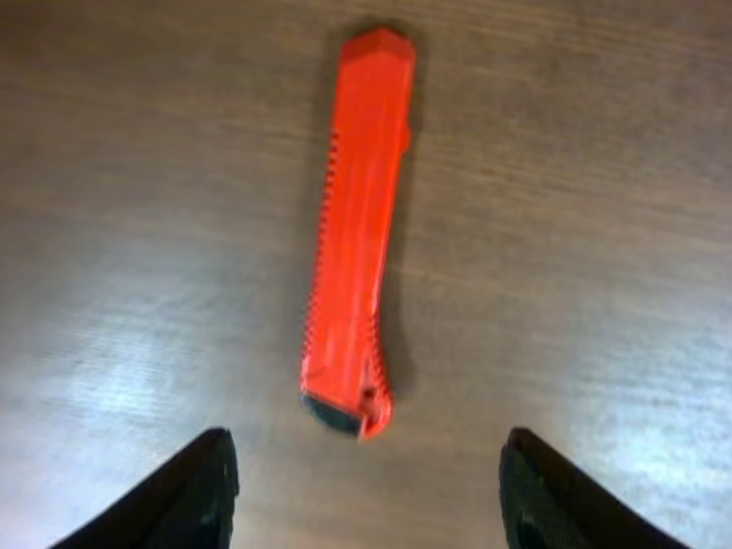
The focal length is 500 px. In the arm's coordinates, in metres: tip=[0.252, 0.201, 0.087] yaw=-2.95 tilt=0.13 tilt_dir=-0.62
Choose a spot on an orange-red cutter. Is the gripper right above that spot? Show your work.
Orange-red cutter: pixel (359, 229)
Going straight down, the gripper lands at: (395, 272)
Error right in the image ≈ -0.012 m
Error up in the image ≈ 0.021 m
Image right, in the arm's axes = (cos(yaw), sin(yaw)) = (cos(-2.95), sin(-2.95)) = (-0.982, -0.190)
Image up, in the arm's axes = (-sin(yaw), cos(yaw)) = (0.190, -0.982)
Move = error right × image right + error up × image up = -0.012 × (-0.982, -0.190) + 0.021 × (0.190, -0.982) = (0.016, -0.018) m
New position = tip + move = (0.252, 0.201) + (0.016, -0.018) = (0.268, 0.183) m
Distance to move = √(0.016² + (-0.018)²) = 0.024 m
Lined up (within 0.02 m)? 0.024 ≥ 0.02, so no
